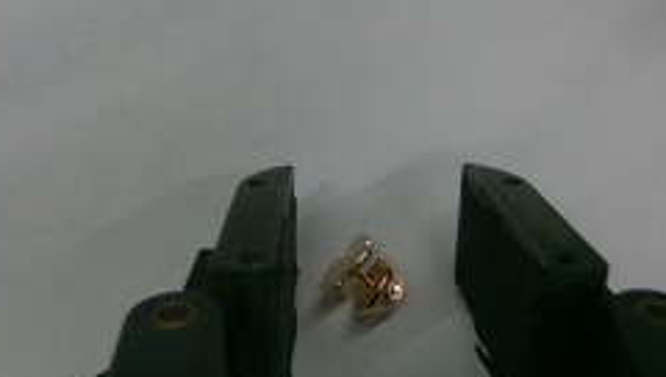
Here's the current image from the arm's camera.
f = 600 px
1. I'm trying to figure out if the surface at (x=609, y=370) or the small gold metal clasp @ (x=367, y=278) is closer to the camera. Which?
The surface at (x=609, y=370)
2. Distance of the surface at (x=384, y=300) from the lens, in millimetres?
106 mm
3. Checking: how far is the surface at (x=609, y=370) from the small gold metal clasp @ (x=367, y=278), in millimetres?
49 mm
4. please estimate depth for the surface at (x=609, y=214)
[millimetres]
115 mm
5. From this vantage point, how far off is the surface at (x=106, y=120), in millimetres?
120 mm
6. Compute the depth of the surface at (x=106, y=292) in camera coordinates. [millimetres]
111 mm
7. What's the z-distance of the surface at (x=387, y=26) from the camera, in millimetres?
126 mm
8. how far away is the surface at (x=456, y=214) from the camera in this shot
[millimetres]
115 mm
